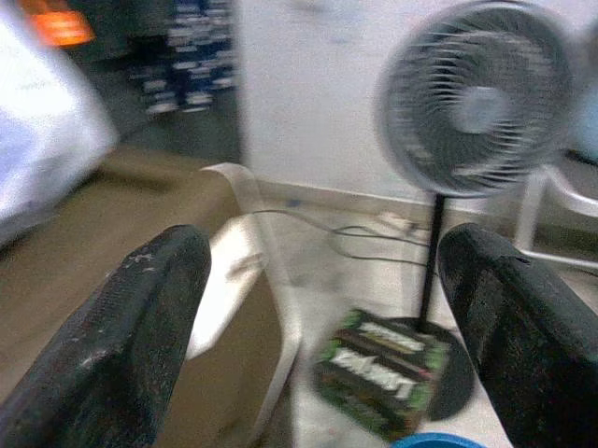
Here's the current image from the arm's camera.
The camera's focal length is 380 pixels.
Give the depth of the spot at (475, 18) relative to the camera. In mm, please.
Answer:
492 millimeters.
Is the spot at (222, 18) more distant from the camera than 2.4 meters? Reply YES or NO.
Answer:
NO.
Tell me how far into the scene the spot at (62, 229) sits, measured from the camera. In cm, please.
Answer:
27.5 centimeters.
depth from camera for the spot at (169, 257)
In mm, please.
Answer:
76 millimeters.
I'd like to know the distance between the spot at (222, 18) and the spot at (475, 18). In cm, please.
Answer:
74.8 centimeters.
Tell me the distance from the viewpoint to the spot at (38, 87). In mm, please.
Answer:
278 millimeters.
